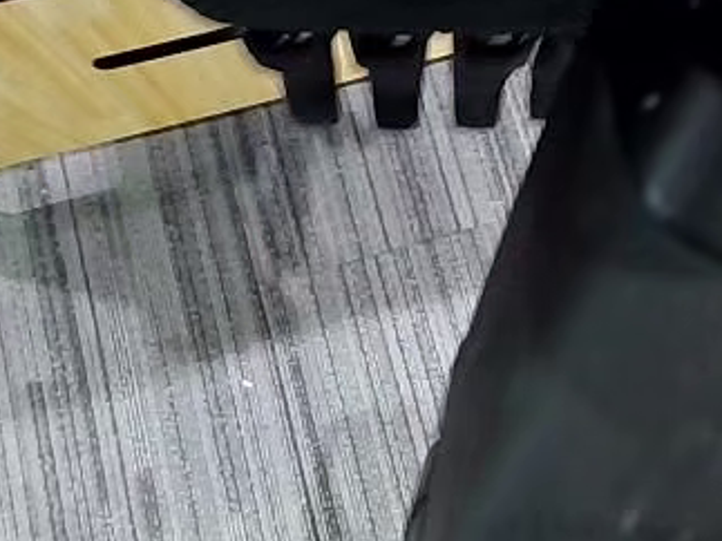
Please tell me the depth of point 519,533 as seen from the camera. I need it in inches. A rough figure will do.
3 in
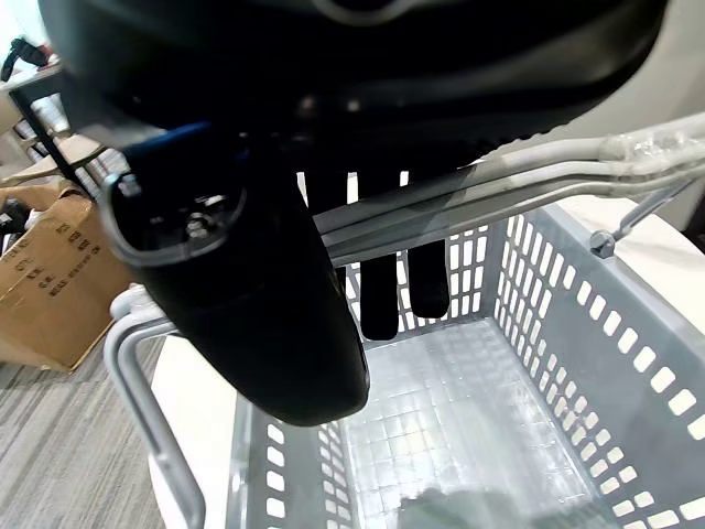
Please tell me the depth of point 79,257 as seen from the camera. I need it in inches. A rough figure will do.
41 in
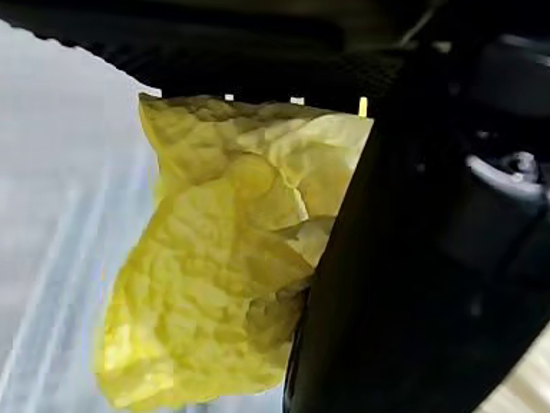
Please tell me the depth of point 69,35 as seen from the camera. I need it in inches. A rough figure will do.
3 in
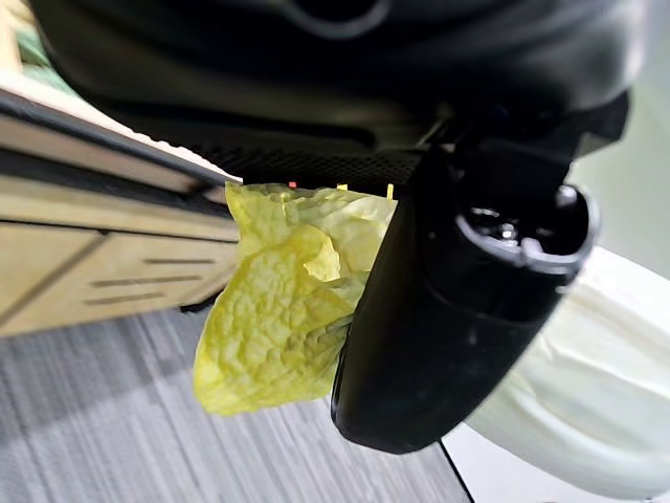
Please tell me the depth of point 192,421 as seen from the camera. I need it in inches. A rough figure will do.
35 in
